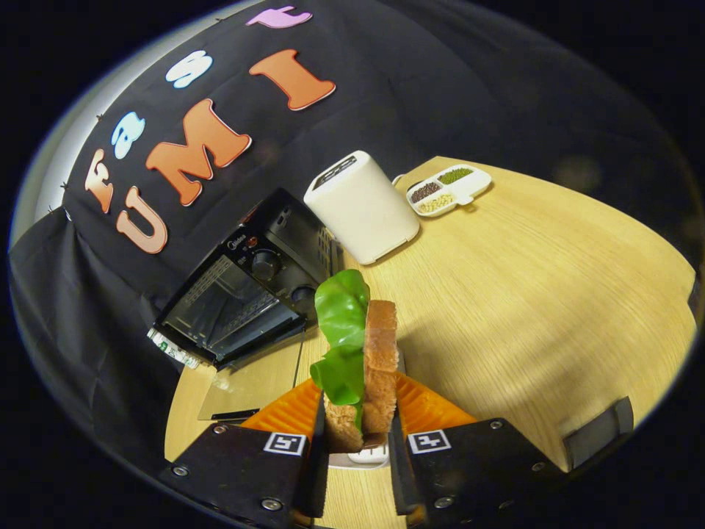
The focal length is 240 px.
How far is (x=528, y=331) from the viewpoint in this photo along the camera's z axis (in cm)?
15.0

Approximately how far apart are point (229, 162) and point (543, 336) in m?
0.830

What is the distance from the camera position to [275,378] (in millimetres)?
306

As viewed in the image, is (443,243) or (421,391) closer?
(421,391)

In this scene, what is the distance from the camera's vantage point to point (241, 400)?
0.999 ft

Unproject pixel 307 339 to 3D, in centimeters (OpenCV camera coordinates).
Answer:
(-6.6, 12.5, 33.1)

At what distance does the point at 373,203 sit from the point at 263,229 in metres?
0.151

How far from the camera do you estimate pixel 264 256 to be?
0.267m

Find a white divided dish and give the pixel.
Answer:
[449,188]

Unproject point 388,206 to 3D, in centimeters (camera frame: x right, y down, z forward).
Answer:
(4.9, -9.3, 32.5)

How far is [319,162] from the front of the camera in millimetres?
642

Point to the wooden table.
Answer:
[538,294]

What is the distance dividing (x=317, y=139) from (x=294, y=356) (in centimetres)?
63.3

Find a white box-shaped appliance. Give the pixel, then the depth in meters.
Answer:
[362, 206], 0.319 meters

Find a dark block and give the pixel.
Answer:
[601, 434]

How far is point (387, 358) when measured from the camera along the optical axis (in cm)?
10.4

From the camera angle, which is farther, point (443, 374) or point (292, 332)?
point (292, 332)

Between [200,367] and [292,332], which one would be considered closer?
[292,332]

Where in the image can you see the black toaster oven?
(244, 286)

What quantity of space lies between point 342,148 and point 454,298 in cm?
59.7

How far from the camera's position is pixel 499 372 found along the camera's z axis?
0.470 ft

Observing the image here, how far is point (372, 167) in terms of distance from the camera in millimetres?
300
